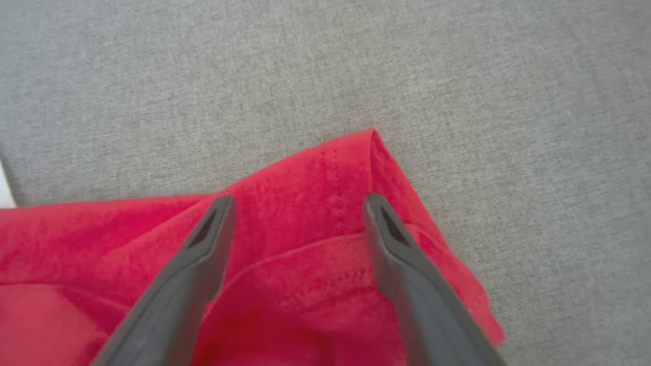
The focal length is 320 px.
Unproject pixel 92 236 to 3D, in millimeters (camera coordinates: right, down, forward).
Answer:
(-91, 21, 118)

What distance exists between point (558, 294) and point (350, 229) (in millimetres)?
74

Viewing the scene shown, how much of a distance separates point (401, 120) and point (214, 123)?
0.242 ft

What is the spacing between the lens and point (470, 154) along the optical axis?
0.12 meters

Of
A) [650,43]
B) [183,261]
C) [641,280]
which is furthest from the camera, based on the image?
[650,43]

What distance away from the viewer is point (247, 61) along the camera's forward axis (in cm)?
13.4

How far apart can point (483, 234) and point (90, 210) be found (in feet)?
0.49

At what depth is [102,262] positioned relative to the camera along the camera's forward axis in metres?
0.12

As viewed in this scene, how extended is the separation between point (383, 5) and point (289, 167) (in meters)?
0.08

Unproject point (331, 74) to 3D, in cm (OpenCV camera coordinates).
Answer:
(0.2, -4.4, 13.1)

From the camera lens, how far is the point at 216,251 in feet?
0.27

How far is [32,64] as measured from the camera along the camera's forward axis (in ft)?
0.47

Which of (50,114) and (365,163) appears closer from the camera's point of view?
(365,163)

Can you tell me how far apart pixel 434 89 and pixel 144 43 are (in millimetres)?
127

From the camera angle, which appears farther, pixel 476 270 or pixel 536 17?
pixel 536 17

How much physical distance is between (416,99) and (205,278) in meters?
0.10

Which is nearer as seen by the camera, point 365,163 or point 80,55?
point 365,163

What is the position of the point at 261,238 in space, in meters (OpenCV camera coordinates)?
(-0.022, 0.020, 0.111)

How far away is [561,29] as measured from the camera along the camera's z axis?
0.13 m

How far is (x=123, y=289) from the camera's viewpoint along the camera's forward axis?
4.49 inches

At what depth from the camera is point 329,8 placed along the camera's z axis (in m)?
0.14

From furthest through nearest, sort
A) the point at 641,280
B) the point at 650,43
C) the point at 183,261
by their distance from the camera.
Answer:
the point at 650,43 > the point at 641,280 > the point at 183,261

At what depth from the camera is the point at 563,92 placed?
0.413 feet
